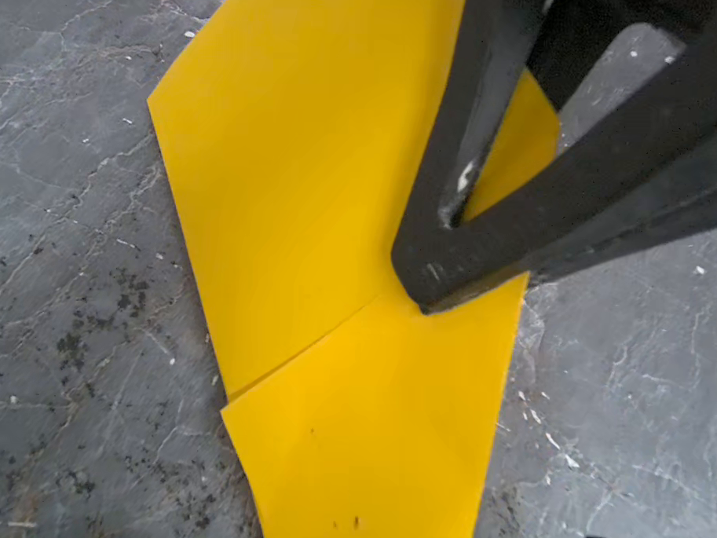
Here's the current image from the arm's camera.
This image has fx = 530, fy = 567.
The depth of point (256, 378) exceeds that of point (431, 356) by 3 centimetres.
Looking through the camera, the paper plane @ (336, 199) is about 13 centimetres away.
The range from the camera to point (292, 514) is 12 centimetres.
Point (150, 186) appears at a camera distance of 17 centimetres.
Measured in 3D, the distance from point (688, 521) to the paper plane @ (336, 199) is 12 centimetres.
